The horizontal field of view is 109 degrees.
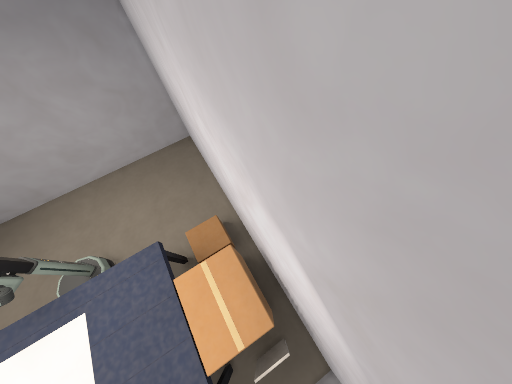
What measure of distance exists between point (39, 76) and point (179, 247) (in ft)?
7.50

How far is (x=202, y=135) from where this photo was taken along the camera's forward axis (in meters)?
1.25

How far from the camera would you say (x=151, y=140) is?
2.97 meters

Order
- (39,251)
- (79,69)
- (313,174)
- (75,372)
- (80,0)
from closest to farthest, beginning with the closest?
(313,174), (75,372), (80,0), (79,69), (39,251)

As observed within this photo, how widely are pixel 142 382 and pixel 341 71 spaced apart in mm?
1998

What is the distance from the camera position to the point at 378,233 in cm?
18.0

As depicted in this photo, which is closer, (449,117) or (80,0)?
(449,117)

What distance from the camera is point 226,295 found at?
56.51 inches

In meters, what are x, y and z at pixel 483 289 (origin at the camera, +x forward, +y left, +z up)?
(0.119, -0.149, -0.064)

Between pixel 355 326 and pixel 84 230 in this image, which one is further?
pixel 84 230

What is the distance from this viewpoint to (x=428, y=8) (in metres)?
0.08

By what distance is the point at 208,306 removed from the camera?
1.41 m

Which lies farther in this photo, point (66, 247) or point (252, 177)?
point (66, 247)

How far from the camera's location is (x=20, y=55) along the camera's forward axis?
5.432 feet

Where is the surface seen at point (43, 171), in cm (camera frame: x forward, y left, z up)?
(247.3, 289.5, 27.9)

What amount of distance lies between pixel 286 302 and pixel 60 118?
11.148 ft

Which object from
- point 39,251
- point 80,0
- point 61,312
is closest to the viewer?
point 61,312

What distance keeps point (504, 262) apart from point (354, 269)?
0.590 ft

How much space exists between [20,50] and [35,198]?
2072mm

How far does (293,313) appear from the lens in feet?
6.58

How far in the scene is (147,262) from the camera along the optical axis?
1620 mm

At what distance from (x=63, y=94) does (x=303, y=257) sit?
2986mm

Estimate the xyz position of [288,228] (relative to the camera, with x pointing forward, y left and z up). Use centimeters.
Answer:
(47.9, -8.6, -9.6)
